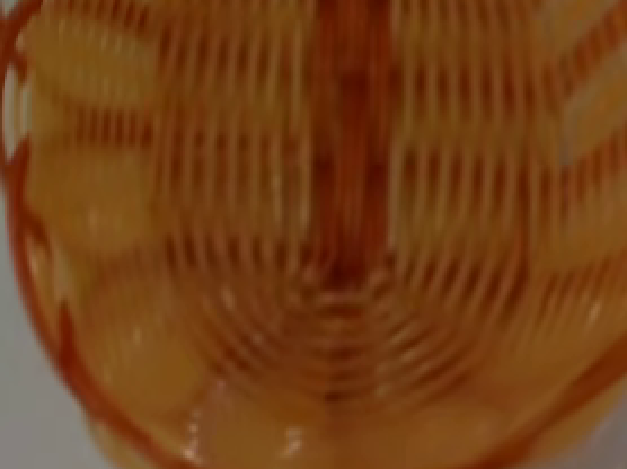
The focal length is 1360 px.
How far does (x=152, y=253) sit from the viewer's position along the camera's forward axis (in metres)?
0.251

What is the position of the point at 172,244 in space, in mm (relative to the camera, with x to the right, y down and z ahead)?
(-26, 2, 253)

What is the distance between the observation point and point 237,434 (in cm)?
24.2

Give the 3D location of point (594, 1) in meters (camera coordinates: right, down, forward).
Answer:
(0.057, -0.047, 0.274)

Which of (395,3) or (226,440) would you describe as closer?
(226,440)

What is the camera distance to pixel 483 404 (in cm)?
24.2

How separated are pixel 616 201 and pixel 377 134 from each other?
4.8 centimetres

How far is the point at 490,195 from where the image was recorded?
0.861 ft

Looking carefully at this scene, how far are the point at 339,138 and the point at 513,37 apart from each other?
0.044m

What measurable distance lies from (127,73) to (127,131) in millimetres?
13

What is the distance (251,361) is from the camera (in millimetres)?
247

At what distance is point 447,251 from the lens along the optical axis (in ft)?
0.843

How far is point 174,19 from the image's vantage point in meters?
0.275

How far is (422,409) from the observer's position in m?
0.244

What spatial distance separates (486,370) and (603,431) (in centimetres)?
3.3

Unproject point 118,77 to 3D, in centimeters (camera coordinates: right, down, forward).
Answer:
(-3.8, -3.0, 26.1)

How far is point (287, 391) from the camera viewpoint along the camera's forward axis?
0.805 ft
